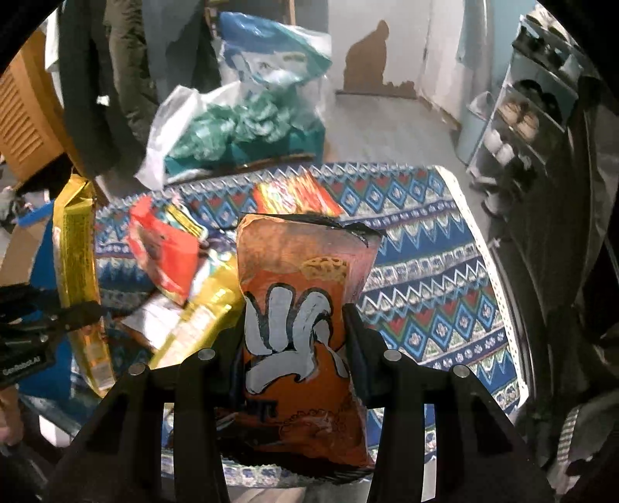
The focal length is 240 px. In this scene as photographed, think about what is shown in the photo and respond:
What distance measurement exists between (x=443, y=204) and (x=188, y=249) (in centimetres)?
34.0

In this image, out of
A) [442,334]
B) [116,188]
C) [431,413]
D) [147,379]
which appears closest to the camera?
[147,379]

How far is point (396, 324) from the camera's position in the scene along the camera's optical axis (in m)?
0.248

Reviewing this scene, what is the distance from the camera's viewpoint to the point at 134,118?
382 mm

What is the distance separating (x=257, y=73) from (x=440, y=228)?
388mm

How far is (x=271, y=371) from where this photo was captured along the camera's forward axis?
8.3cm

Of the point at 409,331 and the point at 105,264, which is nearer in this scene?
the point at 409,331

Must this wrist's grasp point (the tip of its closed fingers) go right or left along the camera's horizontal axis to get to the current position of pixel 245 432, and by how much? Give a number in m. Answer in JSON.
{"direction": "left", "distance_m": 0.021}

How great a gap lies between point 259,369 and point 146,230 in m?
0.234

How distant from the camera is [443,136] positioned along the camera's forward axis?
1099mm

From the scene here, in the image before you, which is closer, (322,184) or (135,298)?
(135,298)

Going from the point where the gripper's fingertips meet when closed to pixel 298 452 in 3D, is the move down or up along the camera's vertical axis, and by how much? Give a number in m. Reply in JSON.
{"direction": "down", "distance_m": 0.040}

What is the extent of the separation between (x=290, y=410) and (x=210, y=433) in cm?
3.7

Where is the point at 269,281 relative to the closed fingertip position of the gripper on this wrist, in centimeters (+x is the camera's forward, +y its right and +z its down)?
(-2.4, -1.4, -2.3)

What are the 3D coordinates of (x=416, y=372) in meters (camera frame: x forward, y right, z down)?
(0.065, 0.039, 0.041)

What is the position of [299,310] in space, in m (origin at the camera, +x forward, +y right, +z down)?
(0.098, 0.000, 0.025)

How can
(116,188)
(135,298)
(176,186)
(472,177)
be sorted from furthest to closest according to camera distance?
(472,177) → (116,188) → (176,186) → (135,298)

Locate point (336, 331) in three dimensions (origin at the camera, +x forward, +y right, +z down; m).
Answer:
(0.100, 0.016, 0.036)

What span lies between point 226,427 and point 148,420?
0.032 metres

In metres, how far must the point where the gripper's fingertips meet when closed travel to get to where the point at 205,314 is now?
0.080

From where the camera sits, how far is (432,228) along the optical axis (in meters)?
0.292

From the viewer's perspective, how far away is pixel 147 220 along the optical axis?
0.805ft

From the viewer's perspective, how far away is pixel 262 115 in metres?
0.383

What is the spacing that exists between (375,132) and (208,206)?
107.9 cm

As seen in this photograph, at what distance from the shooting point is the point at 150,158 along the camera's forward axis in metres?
0.426

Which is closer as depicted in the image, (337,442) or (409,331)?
(337,442)

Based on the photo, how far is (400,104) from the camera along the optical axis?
4.253ft
